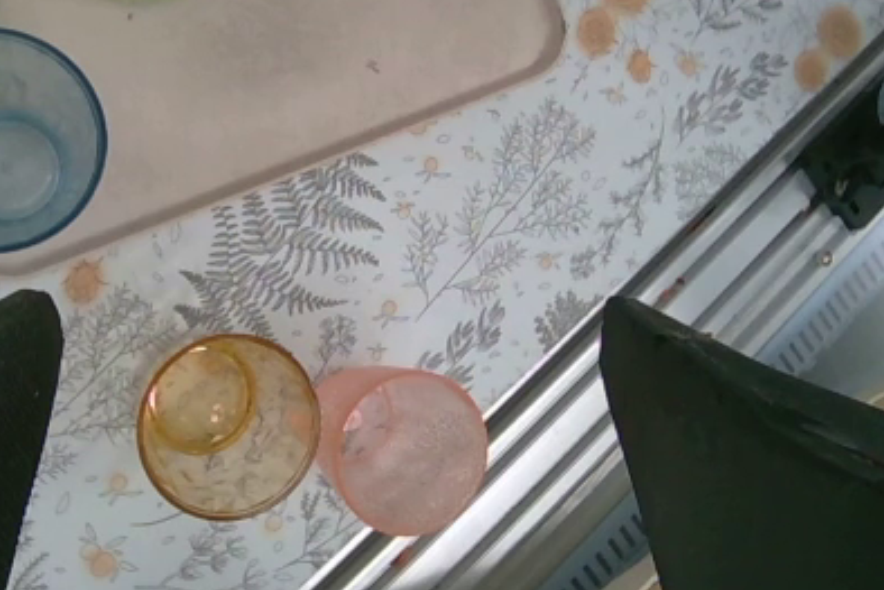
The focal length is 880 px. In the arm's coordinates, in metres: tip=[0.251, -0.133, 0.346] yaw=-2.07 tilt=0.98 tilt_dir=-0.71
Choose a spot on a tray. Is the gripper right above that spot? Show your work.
Tray: at (375, 3)
Spot straight below the gripper: (154, 282)
Offset right in the picture ≈ 0.126 m
Offset up in the picture ≈ 0.163 m
Picture right, in the arm's axes = (cos(yaw), sin(yaw)) = (cos(-2.07), sin(-2.07)) = (-0.479, -0.878)
Picture up, in the arm's axes = (-sin(yaw), cos(yaw)) = (0.878, -0.479)
Move = offset right × picture right + offset up × picture up = 0.126 × (-0.479, -0.878) + 0.163 × (0.878, -0.479) = (0.083, -0.189) m
New position = tip + move = (0.251, -0.133) + (0.083, -0.189) = (0.334, -0.322) m
Distance to move = √(0.083² + (-0.189)²) = 0.206 m
Lined up (within 0.02 m)? 0.206 ≥ 0.02, so no
